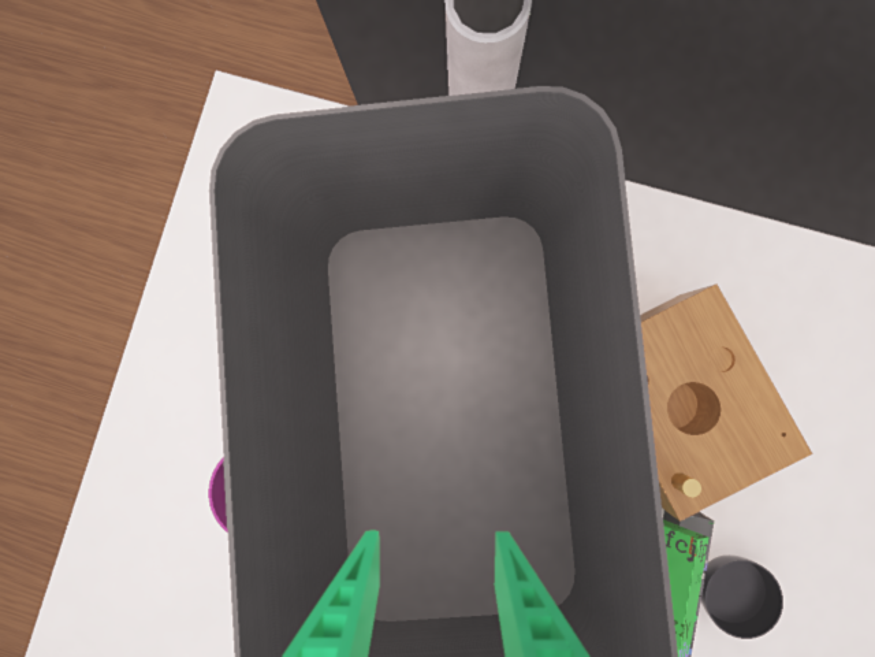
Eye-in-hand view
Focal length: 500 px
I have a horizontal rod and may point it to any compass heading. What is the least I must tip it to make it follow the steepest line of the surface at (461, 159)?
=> around 90°
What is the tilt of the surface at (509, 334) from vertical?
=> around 90°
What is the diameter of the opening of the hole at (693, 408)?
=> around 5 centimetres
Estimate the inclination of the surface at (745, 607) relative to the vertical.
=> around 90°
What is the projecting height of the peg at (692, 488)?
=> around 2 centimetres
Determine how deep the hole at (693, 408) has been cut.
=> around 4 centimetres
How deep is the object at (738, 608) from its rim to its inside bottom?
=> around 2 centimetres
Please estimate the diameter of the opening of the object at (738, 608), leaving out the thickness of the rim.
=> around 7 centimetres
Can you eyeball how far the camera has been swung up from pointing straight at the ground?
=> around 4°
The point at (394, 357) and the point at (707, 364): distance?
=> around 29 centimetres
